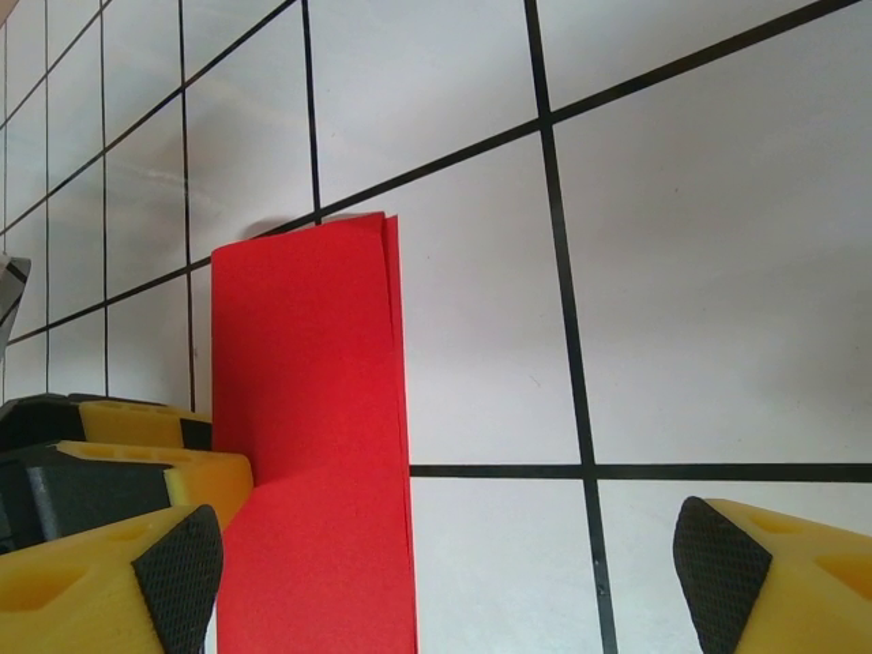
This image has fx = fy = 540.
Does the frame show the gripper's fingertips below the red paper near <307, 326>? yes
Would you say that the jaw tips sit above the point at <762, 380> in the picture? no
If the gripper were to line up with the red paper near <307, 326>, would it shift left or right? left
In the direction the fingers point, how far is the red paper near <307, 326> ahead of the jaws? 12.2 cm
